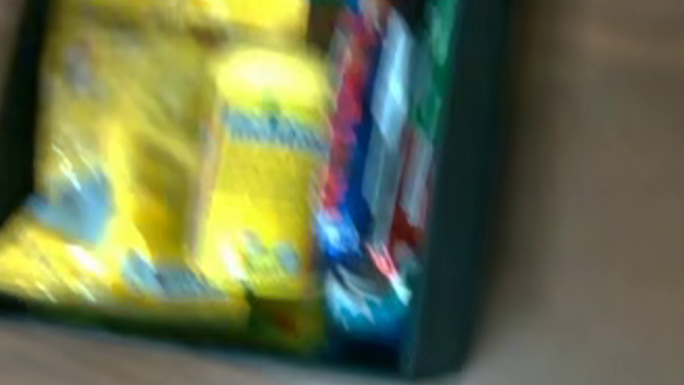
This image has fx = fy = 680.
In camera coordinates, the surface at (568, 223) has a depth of 11.2 in.
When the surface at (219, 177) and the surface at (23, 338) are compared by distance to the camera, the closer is the surface at (219, 177).
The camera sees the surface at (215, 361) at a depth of 13.2 in.
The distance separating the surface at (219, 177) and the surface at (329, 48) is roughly 2.9 in.
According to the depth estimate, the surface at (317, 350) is 11.5 in from the camera.
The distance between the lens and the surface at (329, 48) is 11.5 in.
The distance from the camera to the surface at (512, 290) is 11.3 in.
